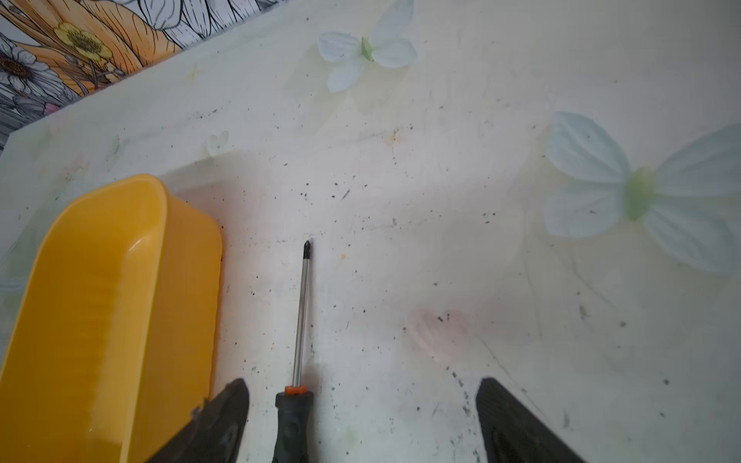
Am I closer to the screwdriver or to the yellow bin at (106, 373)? The screwdriver sits closer.
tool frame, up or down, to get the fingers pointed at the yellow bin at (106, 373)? Shift down.
